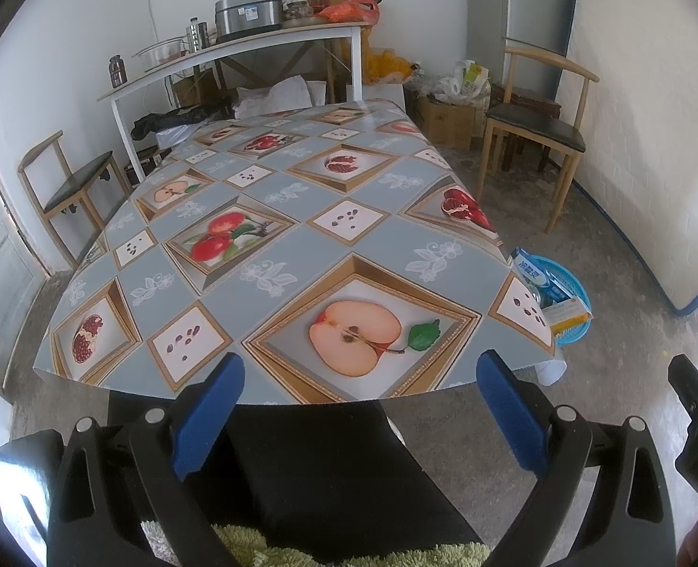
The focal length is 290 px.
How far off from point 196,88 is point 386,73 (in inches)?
49.62

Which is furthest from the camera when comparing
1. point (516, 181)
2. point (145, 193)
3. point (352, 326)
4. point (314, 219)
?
point (516, 181)

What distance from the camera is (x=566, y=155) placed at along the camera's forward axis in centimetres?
97.6

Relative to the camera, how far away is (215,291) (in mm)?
258

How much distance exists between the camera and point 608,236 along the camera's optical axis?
0.977 metres

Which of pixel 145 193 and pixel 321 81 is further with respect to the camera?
pixel 321 81

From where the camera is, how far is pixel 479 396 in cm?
62.4

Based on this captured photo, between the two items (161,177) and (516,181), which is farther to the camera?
(516,181)

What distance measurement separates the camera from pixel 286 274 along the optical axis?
26.6cm

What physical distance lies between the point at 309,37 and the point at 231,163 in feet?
2.318

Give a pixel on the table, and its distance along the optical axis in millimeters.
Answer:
(284,239), 301 millimeters

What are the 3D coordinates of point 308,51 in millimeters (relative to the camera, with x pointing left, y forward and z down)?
(290, 1464, -1536)

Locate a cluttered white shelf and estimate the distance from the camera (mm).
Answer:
(235, 46), 733 mm

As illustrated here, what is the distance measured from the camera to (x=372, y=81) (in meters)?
1.540

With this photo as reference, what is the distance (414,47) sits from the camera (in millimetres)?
1640

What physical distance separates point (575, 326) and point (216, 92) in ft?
7.814

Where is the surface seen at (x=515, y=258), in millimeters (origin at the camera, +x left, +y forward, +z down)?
(-373, 574, -53)

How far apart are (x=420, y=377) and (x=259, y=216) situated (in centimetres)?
26.0

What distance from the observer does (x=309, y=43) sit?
54.05 inches
